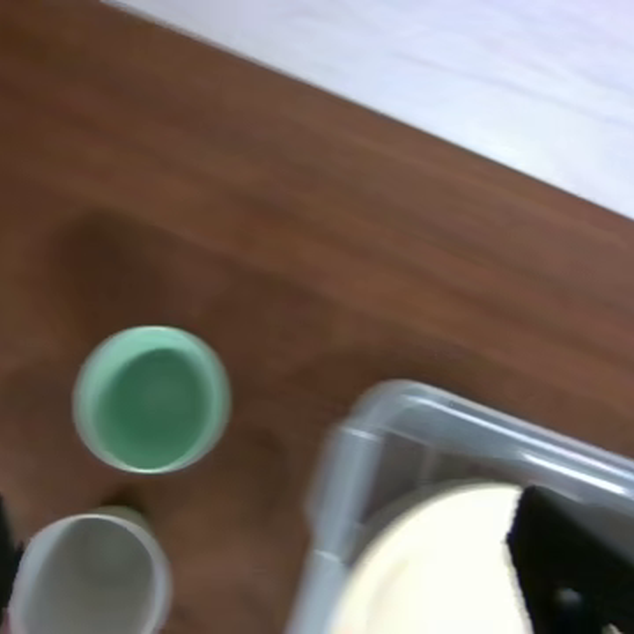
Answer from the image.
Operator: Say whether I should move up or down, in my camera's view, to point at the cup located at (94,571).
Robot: down
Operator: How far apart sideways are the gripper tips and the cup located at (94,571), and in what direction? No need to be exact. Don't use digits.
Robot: left eleven centimetres
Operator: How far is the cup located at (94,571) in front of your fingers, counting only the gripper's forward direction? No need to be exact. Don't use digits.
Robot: nineteen centimetres
